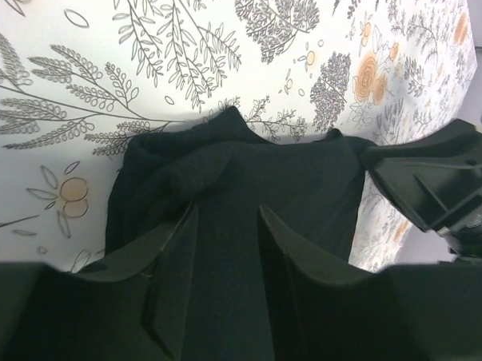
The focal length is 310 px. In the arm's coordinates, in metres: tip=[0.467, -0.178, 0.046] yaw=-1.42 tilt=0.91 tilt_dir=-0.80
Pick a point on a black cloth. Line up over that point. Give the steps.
Black cloth: pixel (216, 164)
Going straight down, the gripper lands at: (202, 199)
Offset right in the picture ≈ 0.005 m
Offset up in the picture ≈ 0.018 m
Picture right, in the arm's axes = (cos(yaw), sin(yaw)) = (cos(-1.42), sin(-1.42)) = (0.150, -0.989)
Picture up, in the arm's axes = (-sin(yaw), cos(yaw)) = (0.989, 0.150)
Move = offset right * picture right + offset up * picture up = 0.005 * (0.150, -0.989) + 0.018 * (0.989, 0.150) = (0.019, -0.002) m
Goal = tip + move = (0.467, -0.178) + (0.019, -0.002) = (0.486, -0.180) m
Distance to move = sqrt(0.019^2 + (-0.002)^2) = 0.019 m
Lined up before the move (within 0.02 m)? 0.019 < 0.02, so yes
